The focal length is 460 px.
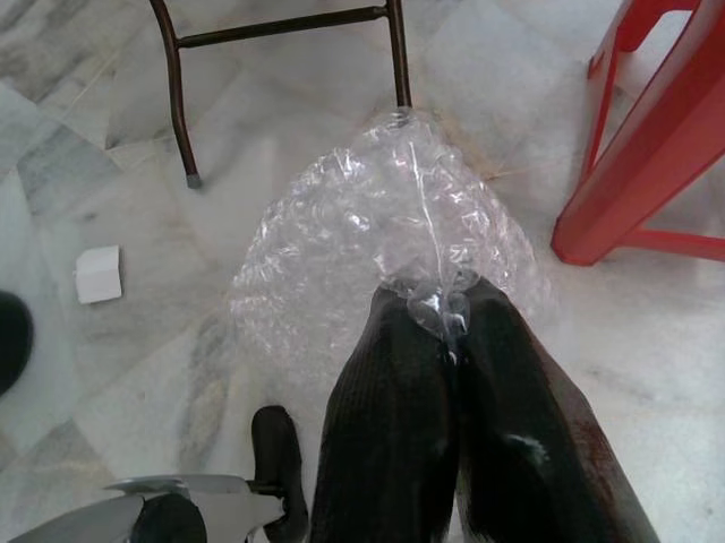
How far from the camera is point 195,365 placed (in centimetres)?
76.7

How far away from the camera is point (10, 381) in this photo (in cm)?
86.6

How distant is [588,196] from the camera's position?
0.53m

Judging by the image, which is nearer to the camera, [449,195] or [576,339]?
[449,195]

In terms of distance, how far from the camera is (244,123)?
86.2 cm

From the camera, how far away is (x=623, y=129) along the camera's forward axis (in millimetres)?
446

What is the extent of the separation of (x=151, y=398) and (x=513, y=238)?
0.81 m

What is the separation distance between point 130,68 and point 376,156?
1.06m

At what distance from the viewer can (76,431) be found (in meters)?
0.81

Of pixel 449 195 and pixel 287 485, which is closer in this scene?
pixel 449 195

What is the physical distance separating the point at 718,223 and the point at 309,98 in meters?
0.68

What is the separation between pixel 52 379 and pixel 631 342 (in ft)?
3.22

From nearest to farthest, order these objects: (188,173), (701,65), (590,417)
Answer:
1. (590,417)
2. (701,65)
3. (188,173)

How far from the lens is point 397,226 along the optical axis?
106 mm

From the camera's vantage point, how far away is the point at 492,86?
2.456 feet

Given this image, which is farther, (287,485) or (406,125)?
(287,485)

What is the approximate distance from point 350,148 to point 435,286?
48mm

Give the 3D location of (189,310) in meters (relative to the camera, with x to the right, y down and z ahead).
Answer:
(-0.301, 0.072, 0.795)

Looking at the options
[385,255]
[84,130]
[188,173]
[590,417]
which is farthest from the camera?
[84,130]

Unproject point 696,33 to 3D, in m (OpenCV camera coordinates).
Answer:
(0.239, -0.169, 0.325)

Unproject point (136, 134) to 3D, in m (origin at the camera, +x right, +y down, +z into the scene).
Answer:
(-0.457, -0.274, 0.918)

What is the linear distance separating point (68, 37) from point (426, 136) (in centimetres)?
125.2

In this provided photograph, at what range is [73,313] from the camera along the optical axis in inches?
34.21
